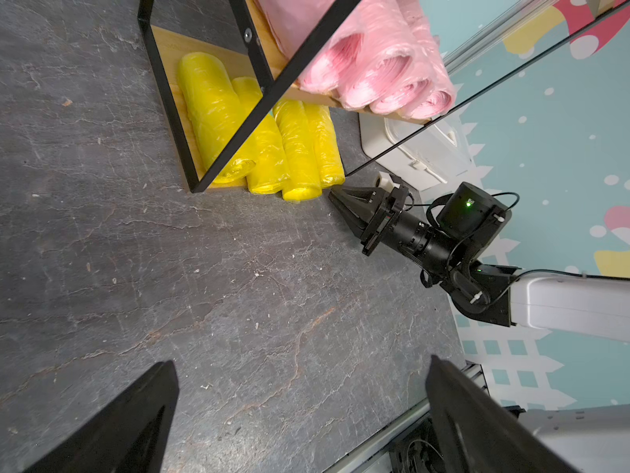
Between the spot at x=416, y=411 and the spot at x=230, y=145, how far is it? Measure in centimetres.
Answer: It comes to 46.3 cm.
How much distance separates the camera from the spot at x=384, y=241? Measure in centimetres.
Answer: The camera is 38.8 cm from the spot at x=384, y=241.
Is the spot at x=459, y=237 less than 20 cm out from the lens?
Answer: no
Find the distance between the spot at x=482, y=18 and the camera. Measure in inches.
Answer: Approximately 25.7 in.
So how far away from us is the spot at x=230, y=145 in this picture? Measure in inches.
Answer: 8.0 in, roughly.
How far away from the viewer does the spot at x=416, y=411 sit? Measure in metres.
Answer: The camera is 0.438 m from the spot at x=416, y=411.
